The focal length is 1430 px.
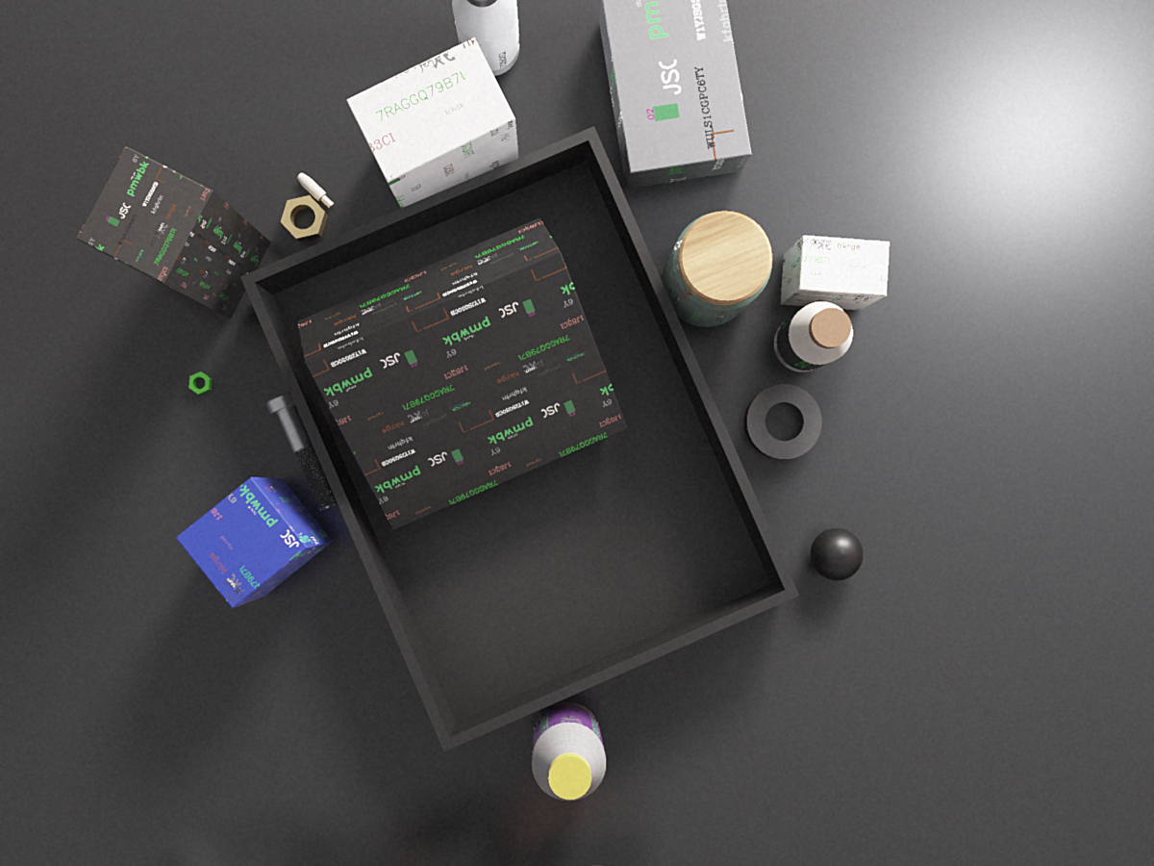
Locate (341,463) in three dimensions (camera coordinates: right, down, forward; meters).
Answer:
(-0.191, 0.025, 1.161)

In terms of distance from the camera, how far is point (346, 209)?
118.9cm

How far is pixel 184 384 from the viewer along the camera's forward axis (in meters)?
1.181

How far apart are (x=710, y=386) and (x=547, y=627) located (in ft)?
0.791

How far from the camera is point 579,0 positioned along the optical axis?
1.199 meters

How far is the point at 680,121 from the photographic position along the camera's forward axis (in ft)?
3.722

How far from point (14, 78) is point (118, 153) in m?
0.107

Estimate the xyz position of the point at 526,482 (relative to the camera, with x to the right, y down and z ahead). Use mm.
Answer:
(-42, 41, 1180)

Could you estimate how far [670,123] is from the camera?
3.721ft

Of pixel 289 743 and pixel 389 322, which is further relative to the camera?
pixel 289 743

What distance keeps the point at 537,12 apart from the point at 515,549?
45.0cm

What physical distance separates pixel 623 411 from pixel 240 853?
0.479 metres

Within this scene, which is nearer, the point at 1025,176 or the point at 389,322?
the point at 389,322

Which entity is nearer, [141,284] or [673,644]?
[673,644]

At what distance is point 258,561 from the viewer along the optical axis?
1.055 meters

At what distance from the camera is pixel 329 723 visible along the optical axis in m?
1.173

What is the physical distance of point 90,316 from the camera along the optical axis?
3.876 ft
